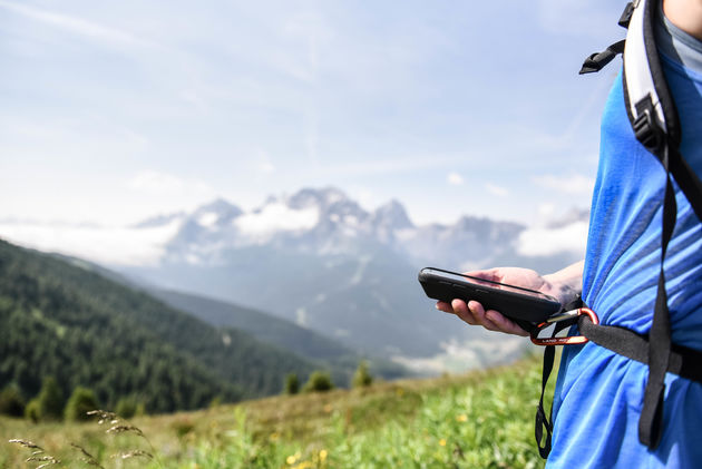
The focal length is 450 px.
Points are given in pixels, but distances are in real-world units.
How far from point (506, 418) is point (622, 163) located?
15.2 ft

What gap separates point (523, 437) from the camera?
4441mm

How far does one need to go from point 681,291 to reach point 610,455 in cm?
57

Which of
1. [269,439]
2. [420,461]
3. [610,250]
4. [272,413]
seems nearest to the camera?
[610,250]

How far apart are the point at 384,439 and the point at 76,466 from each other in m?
3.42

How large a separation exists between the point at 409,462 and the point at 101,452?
4388 millimetres

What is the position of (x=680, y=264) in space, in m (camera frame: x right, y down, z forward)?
(1.01, 0.09, 1.39)

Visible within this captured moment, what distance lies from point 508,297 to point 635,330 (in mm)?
497

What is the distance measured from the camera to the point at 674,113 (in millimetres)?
1319

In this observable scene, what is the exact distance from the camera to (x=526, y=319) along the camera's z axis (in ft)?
6.36

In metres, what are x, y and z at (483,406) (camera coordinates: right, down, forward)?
(1.80, 2.34, 6.19)

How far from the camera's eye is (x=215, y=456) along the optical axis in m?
4.62

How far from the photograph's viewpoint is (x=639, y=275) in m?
1.49

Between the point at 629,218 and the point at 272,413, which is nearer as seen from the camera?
the point at 629,218

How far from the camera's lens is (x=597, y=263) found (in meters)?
1.69

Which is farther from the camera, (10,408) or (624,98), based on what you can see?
(10,408)

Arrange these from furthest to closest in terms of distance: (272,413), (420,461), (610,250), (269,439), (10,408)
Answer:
(10,408) → (272,413) → (269,439) → (420,461) → (610,250)

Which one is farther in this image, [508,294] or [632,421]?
[508,294]

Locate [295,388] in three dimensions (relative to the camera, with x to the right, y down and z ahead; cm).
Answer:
(-463, 1291, 3816)

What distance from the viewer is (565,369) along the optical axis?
6.04 feet

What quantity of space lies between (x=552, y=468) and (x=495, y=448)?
312cm

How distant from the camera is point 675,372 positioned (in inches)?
52.9

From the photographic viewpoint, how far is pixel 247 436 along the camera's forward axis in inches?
192
